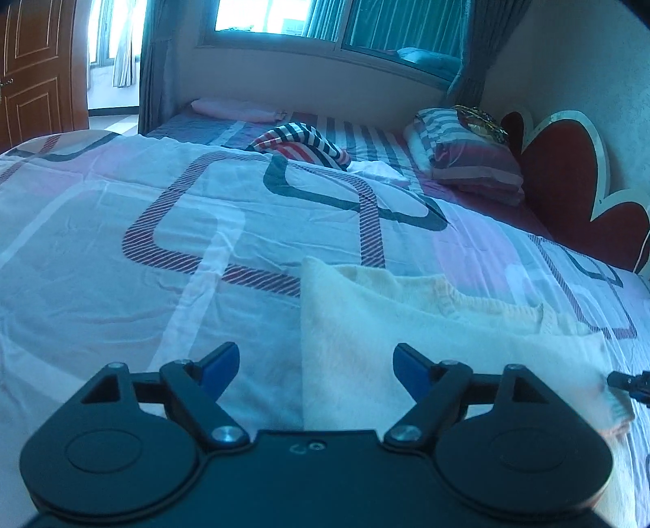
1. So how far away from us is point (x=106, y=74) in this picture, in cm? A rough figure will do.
237 centimeters
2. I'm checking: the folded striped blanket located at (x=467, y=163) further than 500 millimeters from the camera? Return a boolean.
true
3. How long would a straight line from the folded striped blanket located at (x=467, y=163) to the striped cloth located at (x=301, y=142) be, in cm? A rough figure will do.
79 centimeters
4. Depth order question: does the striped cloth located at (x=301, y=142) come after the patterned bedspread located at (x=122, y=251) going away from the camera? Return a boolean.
true
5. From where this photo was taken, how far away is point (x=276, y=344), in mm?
204 millimeters
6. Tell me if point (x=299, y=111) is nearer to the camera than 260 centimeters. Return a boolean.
true
